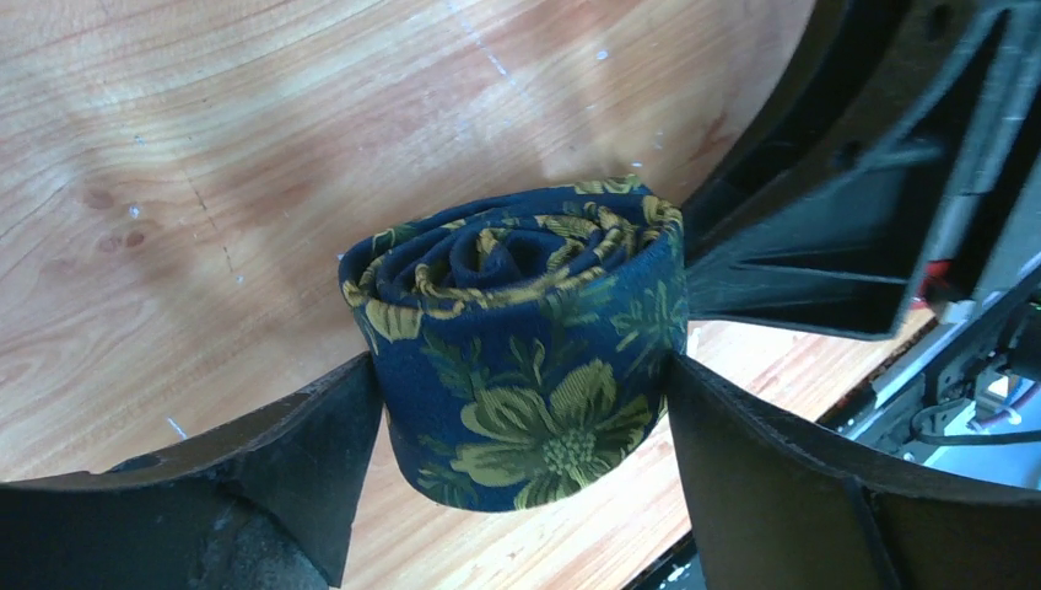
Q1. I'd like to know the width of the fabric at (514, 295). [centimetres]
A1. Around 8 centimetres.

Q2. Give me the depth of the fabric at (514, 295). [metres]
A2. Around 0.11 metres.

